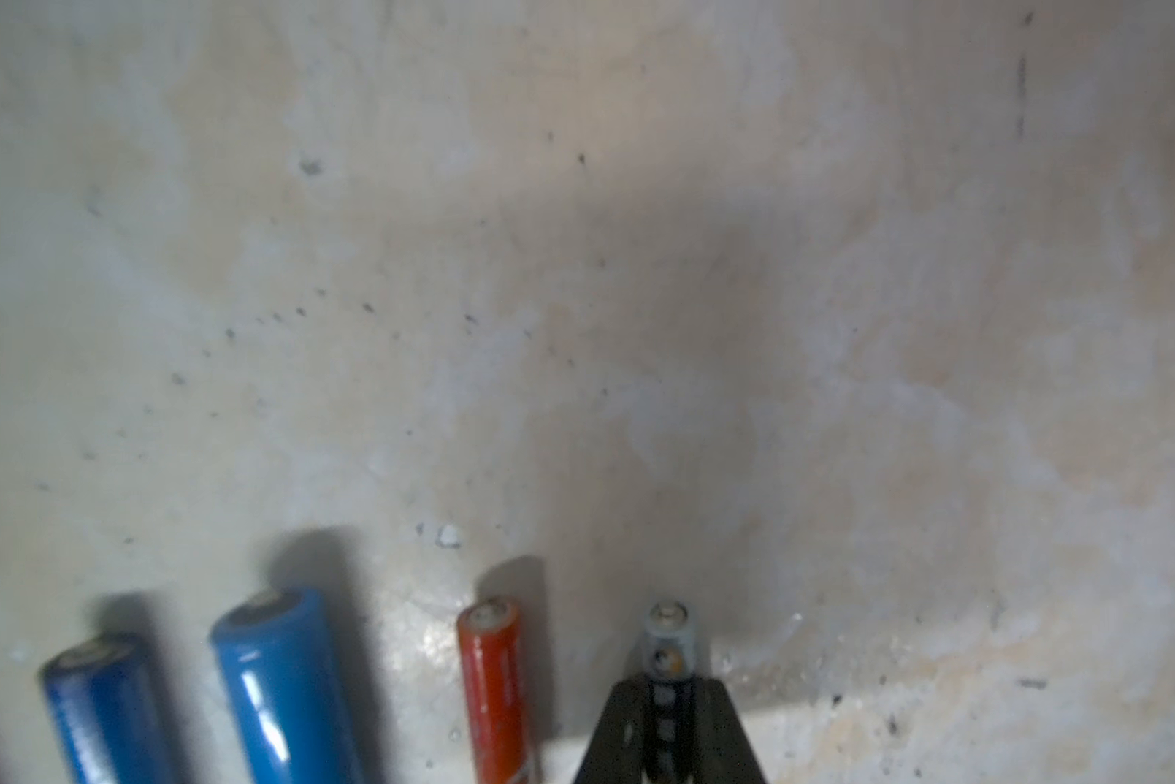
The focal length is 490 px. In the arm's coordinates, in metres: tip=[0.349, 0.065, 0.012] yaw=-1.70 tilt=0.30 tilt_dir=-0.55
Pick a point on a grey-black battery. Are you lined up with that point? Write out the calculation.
Grey-black battery: at (667, 644)
Where the gripper would land: (647, 711)
Offset right in the picture ≈ 0.003 m
Offset up in the picture ≈ 0.017 m
Picture right, in the arm's axes = (cos(yaw), sin(yaw)) = (cos(-1.70), sin(-1.70)) = (-0.129, -0.992)
Picture up, in the arm's axes = (-sin(yaw), cos(yaw)) = (0.992, -0.129)
Move = offset right × picture right + offset up × picture up = 0.003 × (-0.129, -0.992) + 0.017 × (0.992, -0.129) = (0.016, -0.005) m
Goal = tip + move = (0.349, 0.065) + (0.016, -0.005) = (0.365, 0.060) m
Length of the move = √(0.016² + (-0.005)²) = 0.017 m
Lined up (within 0.02 m)? 0.017 < 0.02, so yes
